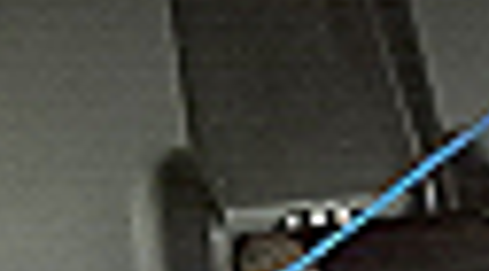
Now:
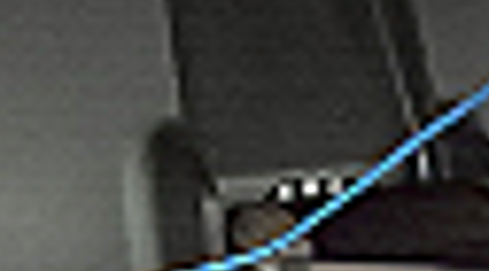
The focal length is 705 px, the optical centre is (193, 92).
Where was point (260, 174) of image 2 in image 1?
[267, 205]
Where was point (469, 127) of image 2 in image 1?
[473, 158]
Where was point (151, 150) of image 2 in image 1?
[159, 181]
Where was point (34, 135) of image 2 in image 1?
[44, 167]
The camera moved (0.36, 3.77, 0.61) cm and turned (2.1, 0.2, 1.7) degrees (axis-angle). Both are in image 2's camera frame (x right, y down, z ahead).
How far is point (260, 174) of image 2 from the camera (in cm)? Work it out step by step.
Match in image 1: (267, 205)
Lens distortion: small
Without the rotation = (267, 205) rotated by (-2.1, -0.2, -1.7) degrees = (269, 229)
Shift in y = 229 - 174 = 55 px
Pixels from centre = 229 - 92 = 137 px
Depth = (focal length * move down - pixels from centre * move ahead) / shift = (705 * 3.77 - 137 * 0.61) / 55 = (2657.85 - 83.57) / 55 = 2574.28 / 55 = 46.8 cm
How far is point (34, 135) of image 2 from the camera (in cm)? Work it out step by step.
Match in image 1: (44, 167)
Lens distortion: small
Without the rotation = (44, 167) rotated by (-2.1, -0.2, -1.7) degrees = (43, 198)
Shift in y = 198 - 135 = 63 px
Pixels from centre = 198 - 92 = 106 px
Depth = (focal length * move down - pixels from centre * move ahead) / shift = (705 * 3.77 - 106 * 0.61) / 63 = (2657.85 - 64.66) / 63 = 2593.19 / 63 = 41.2 cm
